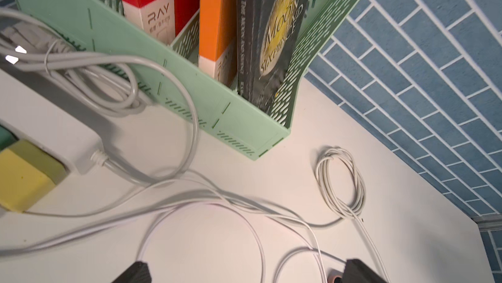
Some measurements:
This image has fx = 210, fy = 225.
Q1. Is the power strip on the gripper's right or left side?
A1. left

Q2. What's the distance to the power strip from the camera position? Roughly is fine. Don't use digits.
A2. seventeen centimetres

